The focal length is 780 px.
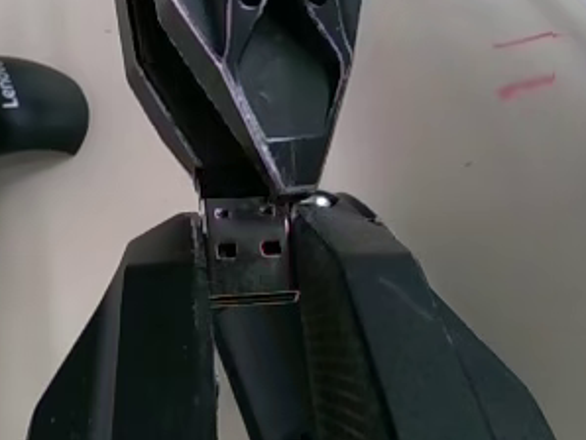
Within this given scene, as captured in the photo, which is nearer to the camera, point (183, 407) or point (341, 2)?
point (183, 407)

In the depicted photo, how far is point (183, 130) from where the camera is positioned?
117 mm

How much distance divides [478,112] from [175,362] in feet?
0.692

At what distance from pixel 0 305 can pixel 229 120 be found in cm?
16.7

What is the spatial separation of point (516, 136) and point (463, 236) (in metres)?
0.041

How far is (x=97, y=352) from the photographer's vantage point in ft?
0.237

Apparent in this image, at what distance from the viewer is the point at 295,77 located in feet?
0.334

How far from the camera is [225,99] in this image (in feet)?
0.327

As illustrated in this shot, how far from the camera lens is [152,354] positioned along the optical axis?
2.75 inches

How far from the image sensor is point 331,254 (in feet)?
0.277

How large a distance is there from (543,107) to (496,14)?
0.044 meters

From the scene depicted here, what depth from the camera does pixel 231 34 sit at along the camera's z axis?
96 millimetres

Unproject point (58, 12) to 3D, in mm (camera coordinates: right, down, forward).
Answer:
(-98, -87, 309)

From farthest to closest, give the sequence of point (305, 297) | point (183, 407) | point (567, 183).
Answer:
point (567, 183) > point (305, 297) > point (183, 407)

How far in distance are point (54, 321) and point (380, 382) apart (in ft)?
0.608

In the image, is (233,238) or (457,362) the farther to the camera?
(233,238)

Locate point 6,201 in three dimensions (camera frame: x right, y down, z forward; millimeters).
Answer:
(-100, -6, 262)

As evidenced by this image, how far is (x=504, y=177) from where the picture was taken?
249 mm

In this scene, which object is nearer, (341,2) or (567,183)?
(341,2)

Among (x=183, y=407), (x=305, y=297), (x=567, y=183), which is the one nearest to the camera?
(x=183, y=407)

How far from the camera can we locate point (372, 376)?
70 mm

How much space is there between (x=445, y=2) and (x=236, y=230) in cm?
21.1

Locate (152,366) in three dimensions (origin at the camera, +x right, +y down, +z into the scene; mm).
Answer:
(-12, 13, 69)
